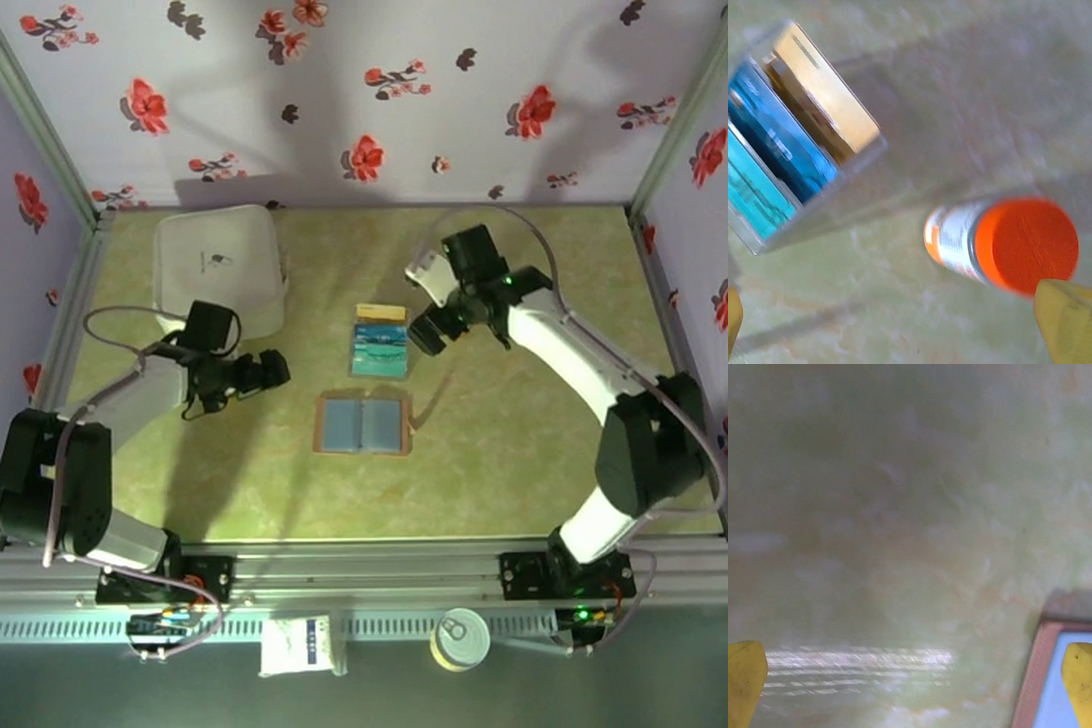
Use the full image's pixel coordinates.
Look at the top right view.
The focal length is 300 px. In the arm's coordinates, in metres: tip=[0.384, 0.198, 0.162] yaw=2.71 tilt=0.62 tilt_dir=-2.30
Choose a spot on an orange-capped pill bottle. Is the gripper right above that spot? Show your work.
Orange-capped pill bottle: pixel (1013, 244)
Going straight down, the gripper lands at: (849, 256)
Error right in the picture ≈ 0.075 m
Error up in the picture ≈ 0.012 m
Picture right, in the arm's axes = (cos(yaw), sin(yaw)) = (cos(2.71), sin(2.71)) = (-0.908, 0.418)
Picture up, in the arm's axes = (-sin(yaw), cos(yaw)) = (-0.418, -0.908)
Move = error right × picture right + error up × picture up = 0.075 × (-0.908, 0.418) + 0.012 × (-0.418, -0.908) = (-0.073, 0.020) m
New position = tip + move = (0.384, 0.198) + (-0.073, 0.020) = (0.311, 0.218) m
Length of the move = √((-0.073)² + 0.020²) = 0.076 m
Lined up (within 0.02 m)? 0.076 ≥ 0.02, so no
